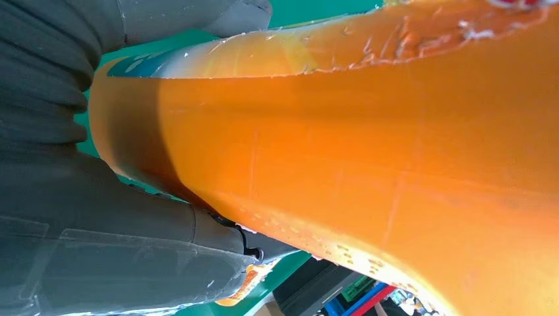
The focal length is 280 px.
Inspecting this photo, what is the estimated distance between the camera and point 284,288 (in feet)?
2.407

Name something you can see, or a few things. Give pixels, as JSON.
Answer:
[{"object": "bottle", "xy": [369, 165]}]
